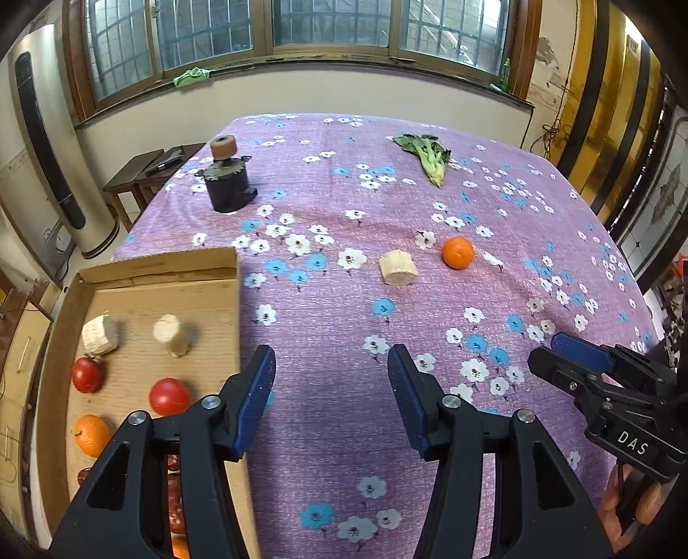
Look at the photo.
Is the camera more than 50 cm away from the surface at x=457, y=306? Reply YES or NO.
NO

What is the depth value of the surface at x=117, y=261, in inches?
The depth is 7.9 in.

